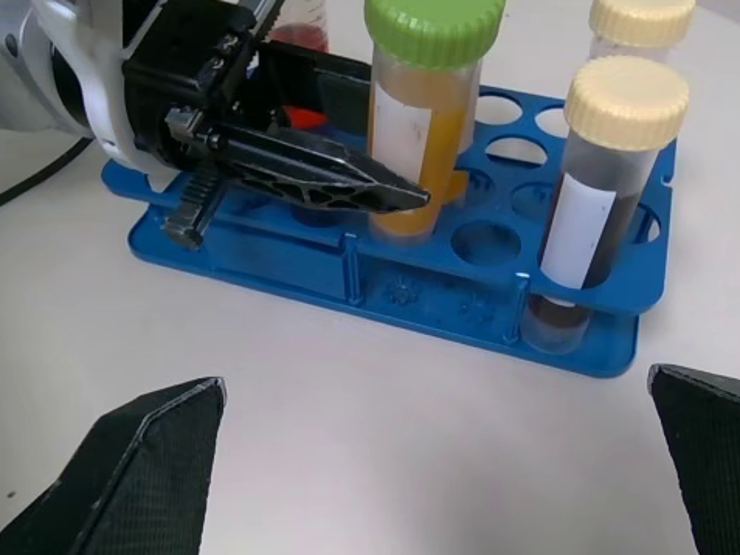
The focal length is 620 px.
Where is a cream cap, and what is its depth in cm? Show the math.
Location: (627, 101)
Opposite edges: (571, 85), (681, 121)
Size in the image = √((681 - 571)² + (121 - 85)²) = 116 px
Physical size ≈ 3.4 cm
Distance = focal length · physical size / size in the image = 620 · 3.4 / 116 = 18.2 cm
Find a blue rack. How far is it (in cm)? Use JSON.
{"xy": [351, 268], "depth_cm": 25.3}
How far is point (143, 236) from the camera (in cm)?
30.2
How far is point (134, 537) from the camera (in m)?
0.067
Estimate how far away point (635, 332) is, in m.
0.266
